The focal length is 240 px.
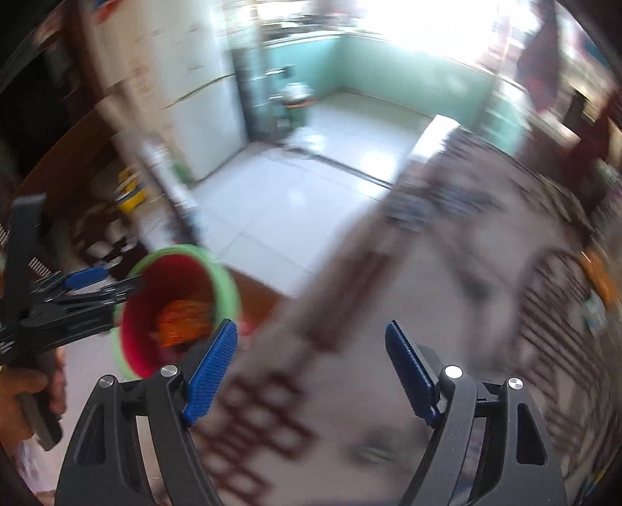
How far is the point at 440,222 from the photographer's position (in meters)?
0.284

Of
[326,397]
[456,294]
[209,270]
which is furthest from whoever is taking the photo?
[209,270]

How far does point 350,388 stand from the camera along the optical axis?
0.193m

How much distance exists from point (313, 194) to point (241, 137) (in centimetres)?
78.1

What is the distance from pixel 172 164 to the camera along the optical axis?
1303 millimetres

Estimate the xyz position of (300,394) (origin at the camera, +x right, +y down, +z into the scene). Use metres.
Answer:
(-0.010, 0.119, 0.192)

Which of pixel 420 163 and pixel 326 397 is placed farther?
pixel 420 163

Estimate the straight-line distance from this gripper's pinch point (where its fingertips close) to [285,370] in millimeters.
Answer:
101

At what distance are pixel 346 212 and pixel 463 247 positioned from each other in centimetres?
102.8

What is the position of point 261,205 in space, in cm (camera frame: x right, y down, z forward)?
(-28.5, -32.2, 131.0)

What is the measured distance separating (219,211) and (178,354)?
3.549 ft

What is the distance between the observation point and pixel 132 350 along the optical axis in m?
0.317

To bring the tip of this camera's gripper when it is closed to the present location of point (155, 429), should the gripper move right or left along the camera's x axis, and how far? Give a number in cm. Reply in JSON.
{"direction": "left", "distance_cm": 4.3}

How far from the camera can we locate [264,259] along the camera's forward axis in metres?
1.131

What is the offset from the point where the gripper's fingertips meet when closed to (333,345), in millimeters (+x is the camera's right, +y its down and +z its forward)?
(19, 41, 86)

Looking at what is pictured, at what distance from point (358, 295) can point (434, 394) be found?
0.577ft

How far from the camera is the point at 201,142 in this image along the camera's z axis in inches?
50.72

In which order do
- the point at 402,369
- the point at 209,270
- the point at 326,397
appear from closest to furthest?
the point at 402,369 < the point at 326,397 < the point at 209,270

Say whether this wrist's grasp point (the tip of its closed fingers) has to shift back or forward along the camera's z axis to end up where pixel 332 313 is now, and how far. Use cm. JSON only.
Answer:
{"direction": "forward", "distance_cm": 10.1}

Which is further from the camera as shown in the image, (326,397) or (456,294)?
(456,294)

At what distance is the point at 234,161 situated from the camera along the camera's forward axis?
5.065 feet

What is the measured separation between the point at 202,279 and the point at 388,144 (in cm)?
172.9

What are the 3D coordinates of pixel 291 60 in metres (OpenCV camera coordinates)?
(-0.166, -1.645, 1.435)

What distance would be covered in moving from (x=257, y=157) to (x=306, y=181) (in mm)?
467

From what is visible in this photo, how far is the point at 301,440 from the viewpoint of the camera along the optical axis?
170 millimetres

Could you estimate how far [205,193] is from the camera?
1390 mm
